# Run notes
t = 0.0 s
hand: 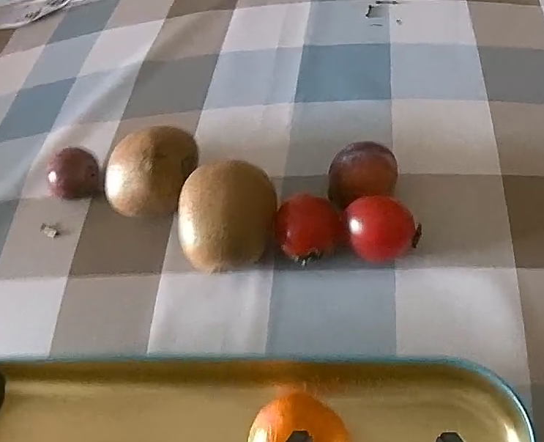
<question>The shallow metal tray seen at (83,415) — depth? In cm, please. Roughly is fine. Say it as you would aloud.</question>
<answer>Twenty-six centimetres</answer>
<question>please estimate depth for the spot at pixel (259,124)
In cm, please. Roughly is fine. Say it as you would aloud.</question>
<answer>Thirty-five centimetres</answer>
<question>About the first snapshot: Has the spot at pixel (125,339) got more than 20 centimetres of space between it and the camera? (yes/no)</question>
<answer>Yes</answer>
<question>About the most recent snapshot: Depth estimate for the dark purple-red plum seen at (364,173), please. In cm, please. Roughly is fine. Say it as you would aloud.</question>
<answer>Twenty-eight centimetres</answer>
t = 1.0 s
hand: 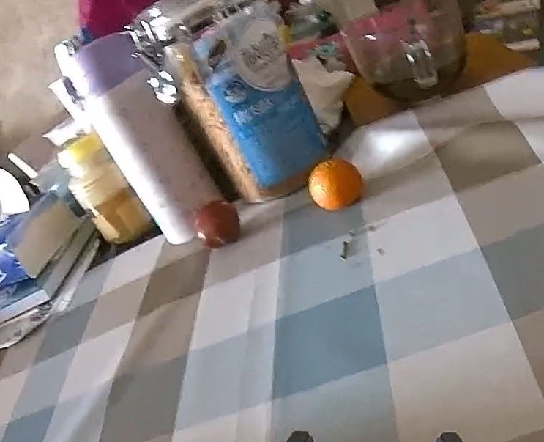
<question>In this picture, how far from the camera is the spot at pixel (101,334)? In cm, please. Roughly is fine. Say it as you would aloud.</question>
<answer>Forty-two centimetres</answer>
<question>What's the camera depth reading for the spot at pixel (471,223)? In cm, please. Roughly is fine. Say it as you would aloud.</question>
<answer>Thirty-one centimetres</answer>
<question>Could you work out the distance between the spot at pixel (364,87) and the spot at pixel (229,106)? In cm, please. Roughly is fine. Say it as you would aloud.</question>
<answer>Eighteen centimetres</answer>
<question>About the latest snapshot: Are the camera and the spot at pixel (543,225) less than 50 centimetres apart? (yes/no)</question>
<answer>Yes</answer>
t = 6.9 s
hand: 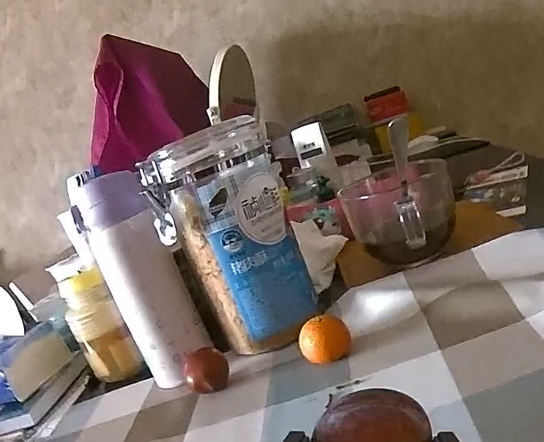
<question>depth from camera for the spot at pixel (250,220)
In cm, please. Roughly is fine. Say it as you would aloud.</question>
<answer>Forty-three centimetres</answer>
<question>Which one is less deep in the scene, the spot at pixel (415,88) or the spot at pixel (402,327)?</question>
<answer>The spot at pixel (402,327)</answer>
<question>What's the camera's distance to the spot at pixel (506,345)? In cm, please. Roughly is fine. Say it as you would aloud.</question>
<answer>Thirty-one centimetres</answer>
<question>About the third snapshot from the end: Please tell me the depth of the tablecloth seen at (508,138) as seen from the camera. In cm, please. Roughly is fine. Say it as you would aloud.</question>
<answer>Thirty-one centimetres</answer>
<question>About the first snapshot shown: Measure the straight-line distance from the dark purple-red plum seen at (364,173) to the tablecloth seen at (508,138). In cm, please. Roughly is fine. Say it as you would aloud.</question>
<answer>Eleven centimetres</answer>
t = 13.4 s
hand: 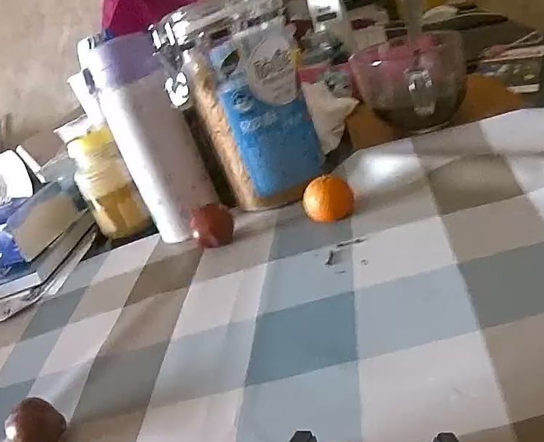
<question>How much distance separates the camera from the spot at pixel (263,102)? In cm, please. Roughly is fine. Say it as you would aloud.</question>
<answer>Forty-four centimetres</answer>
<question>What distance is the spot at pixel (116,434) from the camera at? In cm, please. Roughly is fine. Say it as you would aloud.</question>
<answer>Twenty-nine centimetres</answer>
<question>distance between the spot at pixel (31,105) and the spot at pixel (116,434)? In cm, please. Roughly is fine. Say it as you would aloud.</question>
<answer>One hundred sixty-five centimetres</answer>
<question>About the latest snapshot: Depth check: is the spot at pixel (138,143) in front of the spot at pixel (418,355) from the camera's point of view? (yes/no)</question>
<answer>No</answer>
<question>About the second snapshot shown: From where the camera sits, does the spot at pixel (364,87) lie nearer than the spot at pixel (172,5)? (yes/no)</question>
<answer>No</answer>
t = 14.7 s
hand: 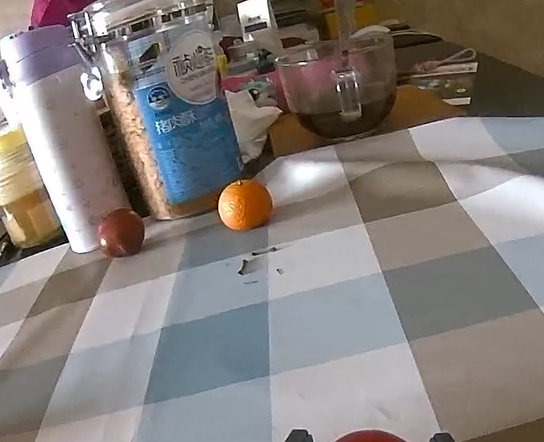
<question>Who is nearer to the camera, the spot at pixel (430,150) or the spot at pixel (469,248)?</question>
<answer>The spot at pixel (469,248)</answer>
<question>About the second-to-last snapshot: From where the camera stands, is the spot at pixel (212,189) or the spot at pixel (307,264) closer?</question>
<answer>The spot at pixel (307,264)</answer>
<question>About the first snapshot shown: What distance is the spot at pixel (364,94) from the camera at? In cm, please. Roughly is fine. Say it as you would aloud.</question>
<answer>Thirty-five centimetres</answer>
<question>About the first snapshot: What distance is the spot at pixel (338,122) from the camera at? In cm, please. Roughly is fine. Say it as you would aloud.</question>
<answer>Thirty-four centimetres</answer>
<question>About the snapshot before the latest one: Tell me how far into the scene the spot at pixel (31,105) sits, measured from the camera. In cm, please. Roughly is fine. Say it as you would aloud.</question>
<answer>One hundred sixty-eight centimetres</answer>
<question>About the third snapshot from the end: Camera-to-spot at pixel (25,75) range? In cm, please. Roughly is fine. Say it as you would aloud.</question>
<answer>One hundred fifty-nine centimetres</answer>
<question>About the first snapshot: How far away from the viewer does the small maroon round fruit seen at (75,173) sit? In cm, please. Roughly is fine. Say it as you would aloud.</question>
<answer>Thirty-three centimetres</answer>
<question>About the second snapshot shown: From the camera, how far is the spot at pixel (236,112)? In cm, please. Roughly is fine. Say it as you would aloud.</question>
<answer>Forty-two centimetres</answer>
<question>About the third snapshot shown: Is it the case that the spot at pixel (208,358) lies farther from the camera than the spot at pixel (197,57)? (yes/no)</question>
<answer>No</answer>
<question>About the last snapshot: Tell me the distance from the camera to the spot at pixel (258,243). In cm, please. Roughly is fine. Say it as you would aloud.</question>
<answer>Thirty-six centimetres</answer>
